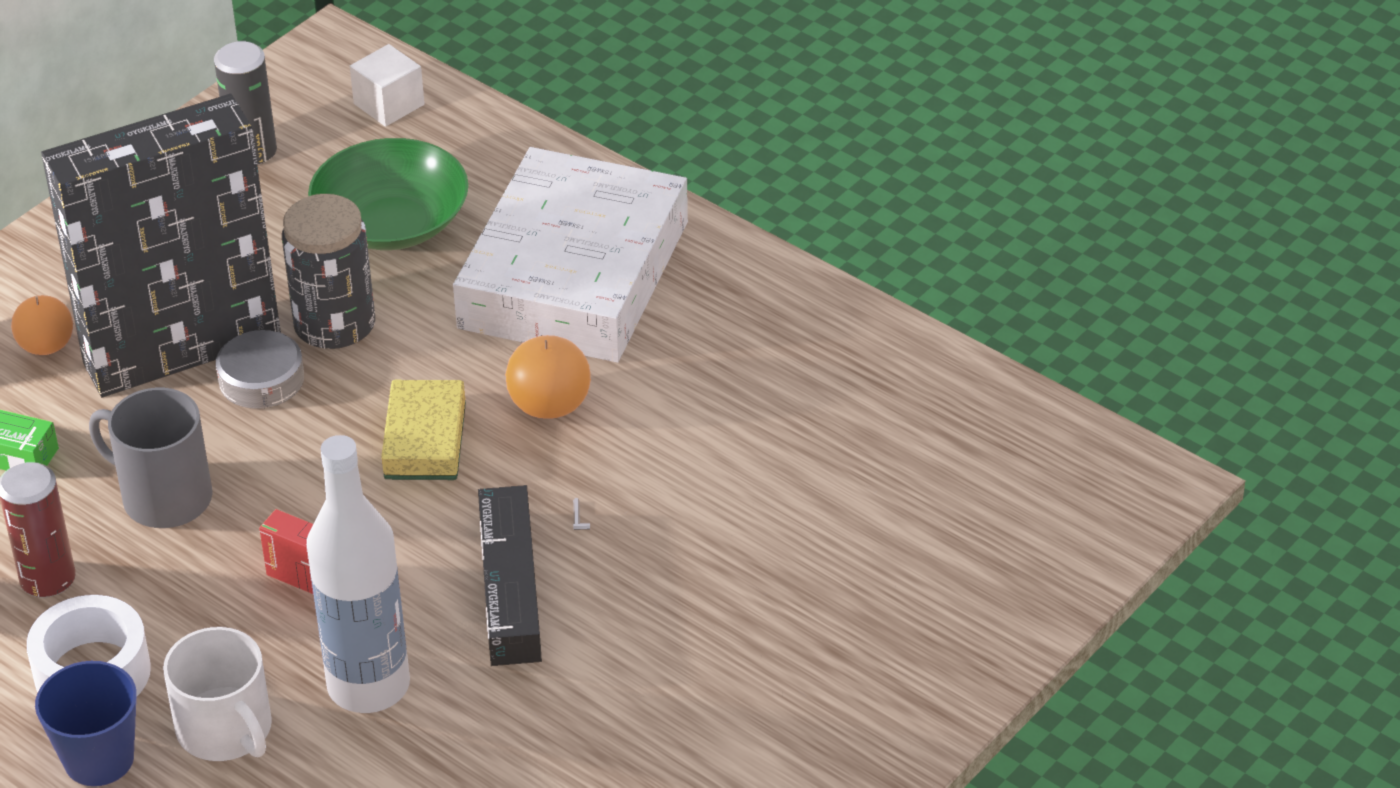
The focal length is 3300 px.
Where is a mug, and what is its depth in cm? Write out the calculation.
Location: (157, 456)
Edges: (131, 394), (190, 520)
Size in the image = √((190 − 131)² + (520 − 394)²) = 139 px
True size ≈ 13.3 cm
Distance = focal length × true size / size in the image = 3300 × 13.3 / 139 = 315.8 cm
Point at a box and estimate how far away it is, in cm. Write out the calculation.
Location: (572, 252)
Edges: (481, 234), (662, 272)
Size in the image = √((662 − 481)² + (272 − 234)²) = 185 px
True size ≈ 18.9 cm
Distance = focal length × true size / size in the image = 3300 × 18.9 / 185 = 337.1 cm
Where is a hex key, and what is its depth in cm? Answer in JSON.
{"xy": [577, 516], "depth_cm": 314.9}
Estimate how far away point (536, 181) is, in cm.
342.0
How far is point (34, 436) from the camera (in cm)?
319.3
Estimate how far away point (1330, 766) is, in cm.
399.8
